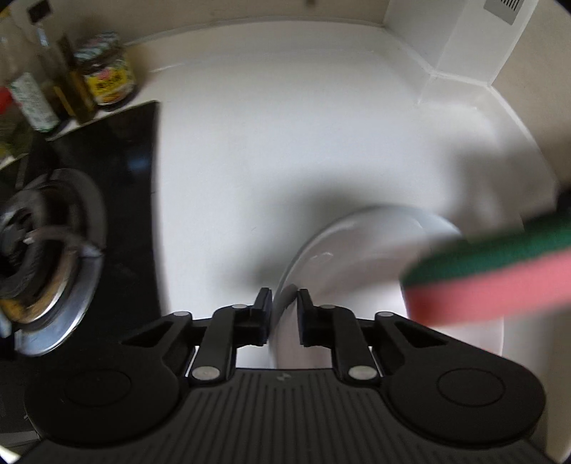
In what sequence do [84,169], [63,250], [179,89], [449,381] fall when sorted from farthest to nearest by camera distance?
[179,89] → [84,169] → [63,250] → [449,381]

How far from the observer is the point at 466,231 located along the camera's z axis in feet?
0.790

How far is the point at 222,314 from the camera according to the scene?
0.305ft

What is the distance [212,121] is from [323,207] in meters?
0.157

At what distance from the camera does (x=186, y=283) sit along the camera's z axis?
20.0 cm

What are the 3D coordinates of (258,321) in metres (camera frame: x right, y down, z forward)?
(-0.011, 0.035, 0.100)

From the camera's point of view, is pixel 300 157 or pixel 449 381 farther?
pixel 300 157

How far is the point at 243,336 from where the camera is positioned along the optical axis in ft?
0.309

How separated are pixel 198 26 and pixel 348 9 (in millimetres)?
232

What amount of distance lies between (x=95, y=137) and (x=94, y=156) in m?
0.034

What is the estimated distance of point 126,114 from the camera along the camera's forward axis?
0.881 ft

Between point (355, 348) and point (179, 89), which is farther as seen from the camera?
point (179, 89)

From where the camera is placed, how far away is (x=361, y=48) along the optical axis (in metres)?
0.361

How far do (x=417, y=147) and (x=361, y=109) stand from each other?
8.5 centimetres

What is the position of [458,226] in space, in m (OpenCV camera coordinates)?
(0.185, -0.006, 0.243)

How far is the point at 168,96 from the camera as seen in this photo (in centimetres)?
28.8

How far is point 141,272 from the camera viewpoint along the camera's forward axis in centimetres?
19.5

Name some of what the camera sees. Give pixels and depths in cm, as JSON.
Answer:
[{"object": "countertop", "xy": [285, 125], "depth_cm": 27.5}, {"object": "hob", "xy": [118, 199], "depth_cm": 22.0}, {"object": "jar", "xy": [106, 74], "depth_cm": 22.5}]
